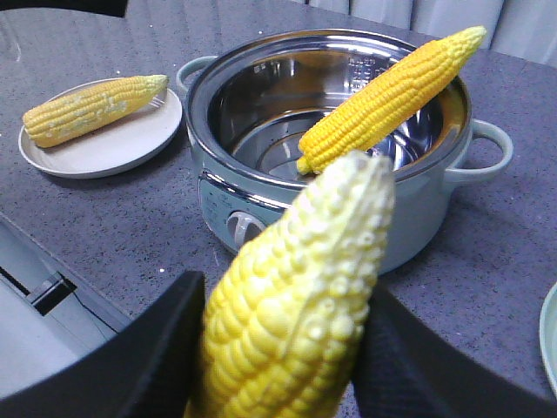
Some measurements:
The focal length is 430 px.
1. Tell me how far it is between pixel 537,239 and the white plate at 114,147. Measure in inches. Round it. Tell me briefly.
About 18 inches, straight-line.
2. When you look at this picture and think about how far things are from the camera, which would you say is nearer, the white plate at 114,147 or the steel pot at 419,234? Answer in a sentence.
The steel pot is in front.
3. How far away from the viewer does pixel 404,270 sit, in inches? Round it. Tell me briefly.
Maybe 15 inches.
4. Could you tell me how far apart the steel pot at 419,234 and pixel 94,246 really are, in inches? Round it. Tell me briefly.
Roughly 12 inches in a straight line.
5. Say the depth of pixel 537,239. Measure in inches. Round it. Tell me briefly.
Close to 16 inches.
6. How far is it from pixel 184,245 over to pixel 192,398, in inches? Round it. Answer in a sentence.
I'd say 13 inches.
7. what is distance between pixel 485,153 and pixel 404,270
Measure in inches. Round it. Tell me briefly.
Around 8 inches.
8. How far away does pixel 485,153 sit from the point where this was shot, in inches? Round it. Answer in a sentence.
It's about 19 inches away.
